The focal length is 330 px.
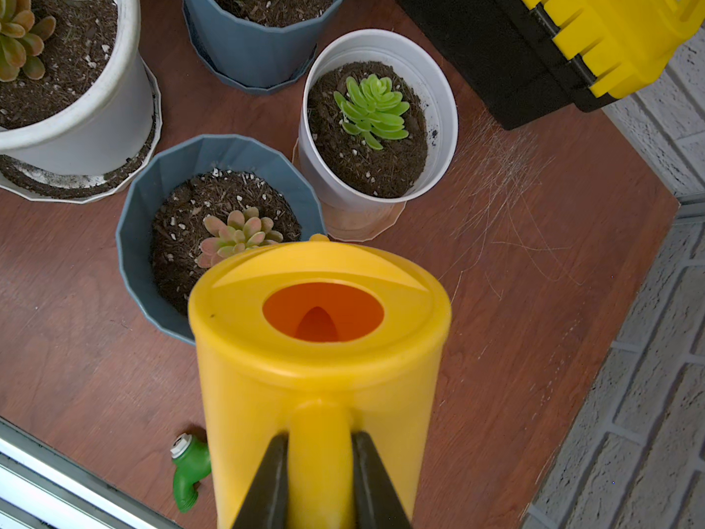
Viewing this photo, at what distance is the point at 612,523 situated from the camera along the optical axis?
419mm

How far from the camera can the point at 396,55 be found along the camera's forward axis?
0.282 m

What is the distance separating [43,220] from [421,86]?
0.357 metres

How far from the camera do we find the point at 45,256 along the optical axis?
0.278m

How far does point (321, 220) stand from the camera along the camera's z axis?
0.238 meters

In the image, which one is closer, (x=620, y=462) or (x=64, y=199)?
(x=64, y=199)

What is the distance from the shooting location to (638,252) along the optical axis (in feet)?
1.781

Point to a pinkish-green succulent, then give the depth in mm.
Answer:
(241, 233), 240 mm

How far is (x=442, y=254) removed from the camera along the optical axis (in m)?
0.419

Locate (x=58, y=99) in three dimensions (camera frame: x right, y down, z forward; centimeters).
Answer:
(-20.1, -10.5, 20.9)

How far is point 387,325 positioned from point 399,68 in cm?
26.4

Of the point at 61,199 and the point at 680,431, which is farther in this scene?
the point at 680,431

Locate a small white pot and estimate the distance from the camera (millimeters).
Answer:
(438,102), 292 millimeters

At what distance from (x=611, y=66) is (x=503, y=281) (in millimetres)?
231

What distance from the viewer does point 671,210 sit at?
569 mm

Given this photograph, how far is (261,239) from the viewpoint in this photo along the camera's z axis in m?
0.249

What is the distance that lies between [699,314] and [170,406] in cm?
65.3

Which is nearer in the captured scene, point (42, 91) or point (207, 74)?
point (42, 91)

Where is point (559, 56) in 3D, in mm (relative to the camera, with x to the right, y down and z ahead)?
(184, -174, 319)
